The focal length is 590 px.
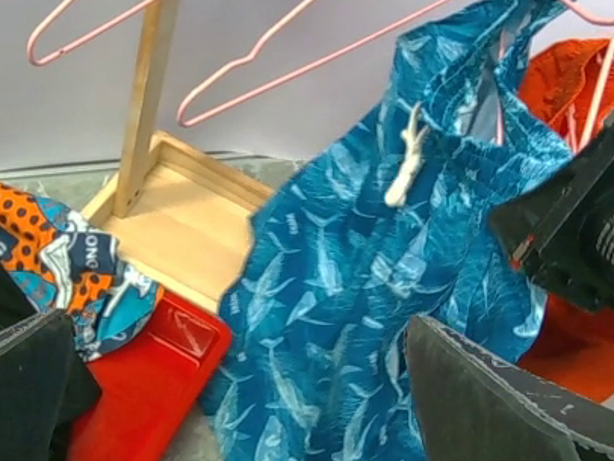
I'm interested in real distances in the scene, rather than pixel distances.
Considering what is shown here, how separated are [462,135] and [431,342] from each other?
0.386 m

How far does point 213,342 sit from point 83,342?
148 millimetres

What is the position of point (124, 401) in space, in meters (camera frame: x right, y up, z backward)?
(-0.204, -0.191, -0.641)

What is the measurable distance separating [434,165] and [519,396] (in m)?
0.421

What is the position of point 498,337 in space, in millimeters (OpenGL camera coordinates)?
(119, -68, -377)

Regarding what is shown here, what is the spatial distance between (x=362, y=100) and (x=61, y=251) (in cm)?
54.9

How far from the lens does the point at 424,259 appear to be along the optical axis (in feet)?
1.534

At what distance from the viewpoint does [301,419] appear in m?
0.562

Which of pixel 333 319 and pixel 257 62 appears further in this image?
pixel 257 62

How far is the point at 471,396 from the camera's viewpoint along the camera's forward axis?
0.105 meters

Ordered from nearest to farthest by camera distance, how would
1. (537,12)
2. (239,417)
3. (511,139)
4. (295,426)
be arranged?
1. (511,139)
2. (537,12)
3. (295,426)
4. (239,417)

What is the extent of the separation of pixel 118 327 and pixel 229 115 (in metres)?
0.387

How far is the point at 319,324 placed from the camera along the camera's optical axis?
1.865ft

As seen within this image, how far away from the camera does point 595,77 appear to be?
0.605 m

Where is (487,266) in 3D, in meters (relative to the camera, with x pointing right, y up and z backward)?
(0.116, -0.024, -0.392)

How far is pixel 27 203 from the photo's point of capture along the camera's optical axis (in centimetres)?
65.7

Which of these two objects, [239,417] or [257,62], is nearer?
[239,417]

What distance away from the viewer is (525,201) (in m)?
0.374

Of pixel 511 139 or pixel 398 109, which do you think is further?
pixel 398 109

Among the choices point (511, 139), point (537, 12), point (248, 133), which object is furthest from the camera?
point (248, 133)

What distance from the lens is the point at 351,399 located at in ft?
1.660

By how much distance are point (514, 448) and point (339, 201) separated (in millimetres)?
521

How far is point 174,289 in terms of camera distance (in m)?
0.707
